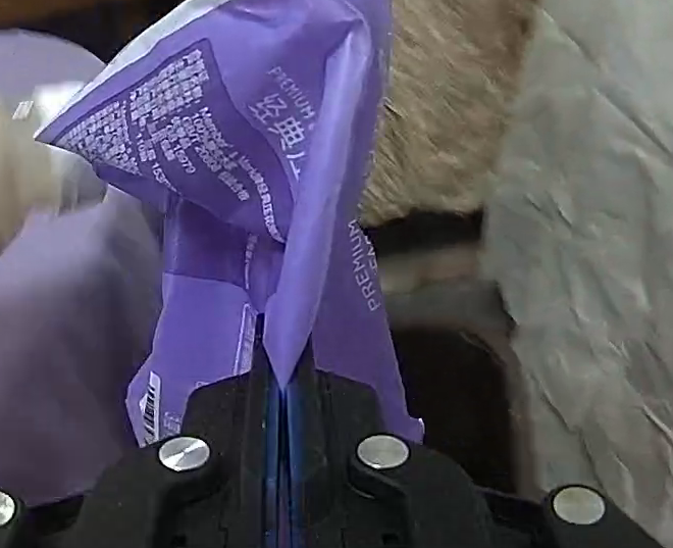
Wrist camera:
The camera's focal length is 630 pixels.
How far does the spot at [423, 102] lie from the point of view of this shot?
~86.0 centimetres.
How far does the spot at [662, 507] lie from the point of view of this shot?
~56.3 centimetres.
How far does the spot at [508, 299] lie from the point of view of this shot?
~93.0 centimetres.
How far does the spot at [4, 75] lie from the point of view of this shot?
~46.9 centimetres.
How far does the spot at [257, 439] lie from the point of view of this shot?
~9.0 centimetres.
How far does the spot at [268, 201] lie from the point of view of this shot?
~12.3 centimetres.
